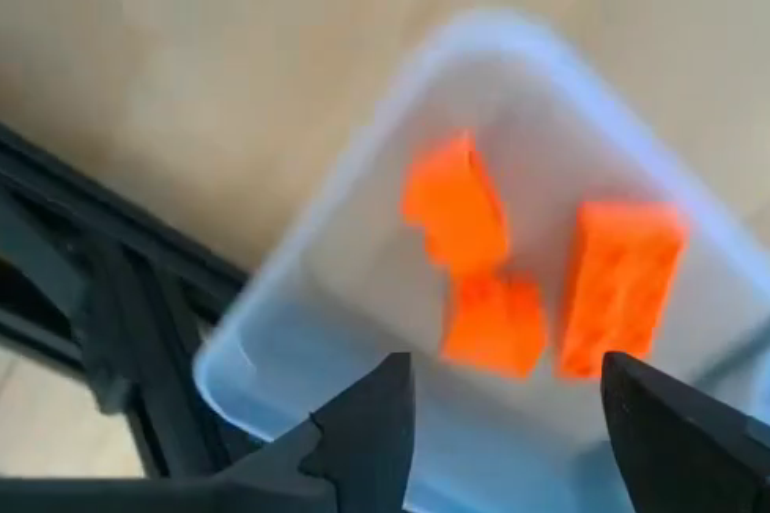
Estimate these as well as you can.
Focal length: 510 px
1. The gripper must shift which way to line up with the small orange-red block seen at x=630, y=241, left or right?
right
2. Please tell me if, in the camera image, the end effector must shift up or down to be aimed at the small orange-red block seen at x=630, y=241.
up
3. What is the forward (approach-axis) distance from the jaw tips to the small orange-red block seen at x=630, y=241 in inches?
2.3
